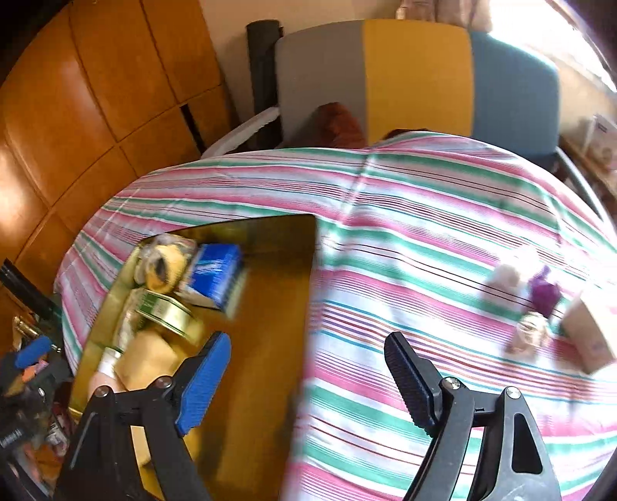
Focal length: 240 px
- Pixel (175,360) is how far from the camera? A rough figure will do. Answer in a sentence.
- The distance from the camera to pixel (175,360) is 20 cm.
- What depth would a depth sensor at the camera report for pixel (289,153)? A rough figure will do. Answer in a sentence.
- From the lens, pixel (289,153) is about 43 cm away.
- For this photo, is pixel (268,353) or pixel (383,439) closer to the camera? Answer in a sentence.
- In this photo, of pixel (268,353) and pixel (383,439), the one closer to the camera is pixel (383,439).
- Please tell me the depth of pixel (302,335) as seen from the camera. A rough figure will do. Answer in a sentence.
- Looking through the camera, pixel (302,335) is about 21 cm away.
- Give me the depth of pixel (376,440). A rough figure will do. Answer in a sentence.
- Along the camera's viewing axis, pixel (376,440) is 14 cm out.
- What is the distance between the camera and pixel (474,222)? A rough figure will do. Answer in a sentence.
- Pixel (474,222) appears at a camera distance of 25 cm.
